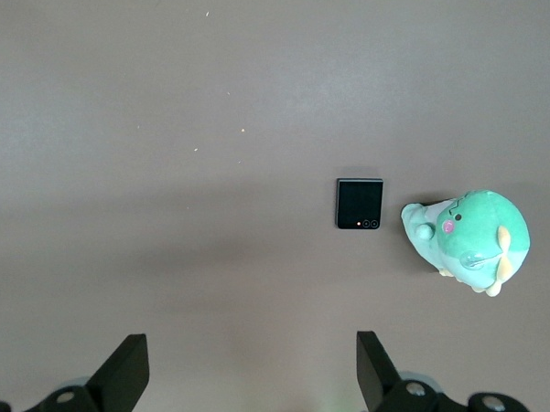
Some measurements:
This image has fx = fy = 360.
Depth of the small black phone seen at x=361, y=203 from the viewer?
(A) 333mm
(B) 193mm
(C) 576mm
C
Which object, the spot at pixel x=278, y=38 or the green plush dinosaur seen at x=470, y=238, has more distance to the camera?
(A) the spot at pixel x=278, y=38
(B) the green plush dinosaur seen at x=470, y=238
A
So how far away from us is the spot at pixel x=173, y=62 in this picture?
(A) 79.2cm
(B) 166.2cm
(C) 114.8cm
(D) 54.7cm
D
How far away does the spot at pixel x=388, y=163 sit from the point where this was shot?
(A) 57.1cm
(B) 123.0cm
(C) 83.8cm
A
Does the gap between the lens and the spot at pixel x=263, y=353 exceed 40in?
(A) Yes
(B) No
B
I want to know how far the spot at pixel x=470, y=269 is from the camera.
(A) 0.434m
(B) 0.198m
A
